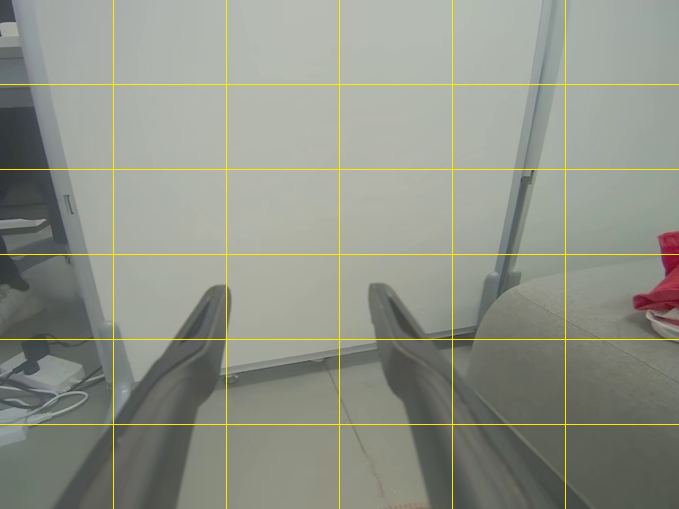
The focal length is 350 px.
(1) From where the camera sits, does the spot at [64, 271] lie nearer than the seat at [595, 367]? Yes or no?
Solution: no
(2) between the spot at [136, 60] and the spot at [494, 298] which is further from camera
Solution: the spot at [494, 298]
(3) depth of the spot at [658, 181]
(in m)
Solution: around 1.023 m
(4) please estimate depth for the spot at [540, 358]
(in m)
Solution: around 0.548 m
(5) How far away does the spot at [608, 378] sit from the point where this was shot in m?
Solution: around 0.460 m
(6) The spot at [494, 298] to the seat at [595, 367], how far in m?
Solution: around 0.485 m
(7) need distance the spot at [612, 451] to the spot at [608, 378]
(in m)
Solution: around 0.088 m
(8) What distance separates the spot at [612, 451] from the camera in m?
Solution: around 0.448 m
